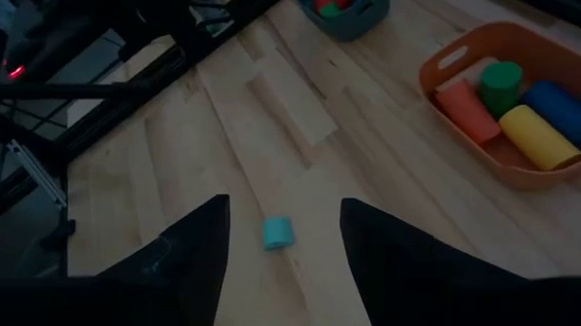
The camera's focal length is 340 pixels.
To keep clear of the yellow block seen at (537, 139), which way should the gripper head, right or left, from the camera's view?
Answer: Left
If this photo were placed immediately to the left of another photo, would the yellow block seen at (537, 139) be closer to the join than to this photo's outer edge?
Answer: Yes
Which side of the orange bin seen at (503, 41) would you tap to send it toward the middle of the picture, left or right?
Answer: Right
